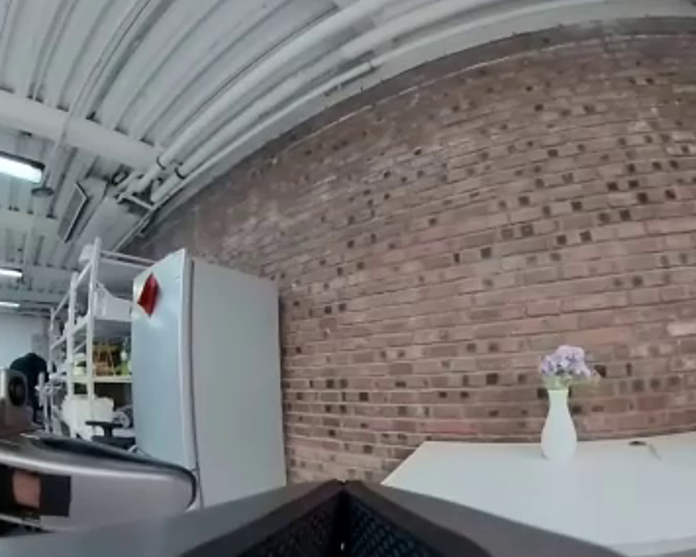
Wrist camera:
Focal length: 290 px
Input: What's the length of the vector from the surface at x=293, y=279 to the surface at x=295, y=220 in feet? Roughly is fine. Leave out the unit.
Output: 1
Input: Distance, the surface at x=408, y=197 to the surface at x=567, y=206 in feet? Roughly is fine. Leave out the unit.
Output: 2
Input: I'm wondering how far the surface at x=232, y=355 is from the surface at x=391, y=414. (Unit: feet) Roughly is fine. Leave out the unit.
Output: 2
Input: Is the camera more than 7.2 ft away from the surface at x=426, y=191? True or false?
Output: false
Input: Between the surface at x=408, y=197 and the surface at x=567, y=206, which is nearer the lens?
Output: surface at x=567, y=206
